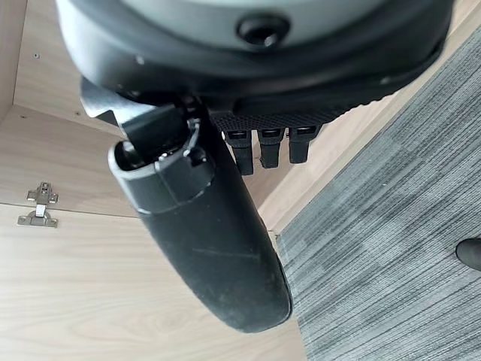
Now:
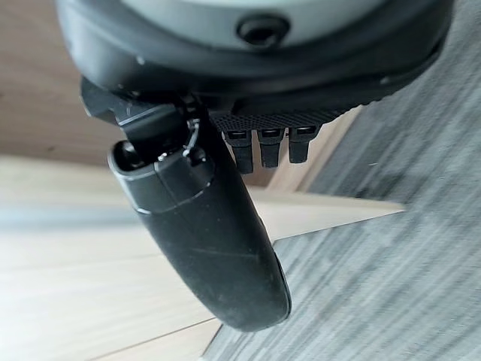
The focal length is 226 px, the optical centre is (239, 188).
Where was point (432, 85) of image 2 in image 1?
[458, 117]
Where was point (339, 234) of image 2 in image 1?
[338, 245]
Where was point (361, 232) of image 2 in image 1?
[359, 247]
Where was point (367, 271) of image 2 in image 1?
[357, 285]
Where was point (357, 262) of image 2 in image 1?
[350, 274]
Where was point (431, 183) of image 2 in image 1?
[436, 213]
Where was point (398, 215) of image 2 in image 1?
[400, 238]
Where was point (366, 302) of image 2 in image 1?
[351, 314]
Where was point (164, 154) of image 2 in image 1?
on the gripper
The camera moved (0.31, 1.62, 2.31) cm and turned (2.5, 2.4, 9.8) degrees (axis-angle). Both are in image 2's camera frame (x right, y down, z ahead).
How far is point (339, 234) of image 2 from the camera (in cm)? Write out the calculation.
Match in image 1: (338, 245)
Lens distortion: small
Corrected for the turn = (338, 245) rotated by (-2.5, -2.4, -9.8) degrees = (337, 238)
Disparity in y = 238 − 234 = 4 px, too small to triangulate
Estimated depth ≈ 65.0 cm
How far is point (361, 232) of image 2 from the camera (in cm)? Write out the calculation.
Match in image 1: (359, 247)
Lens distortion: small
Corrected for the turn = (359, 247) rotated by (-2.5, -2.4, -9.8) degrees = (357, 236)
Disparity in x = 357 − 361 = -4 px, too small to triangulate
Estimated depth ≈ 60.8 cm
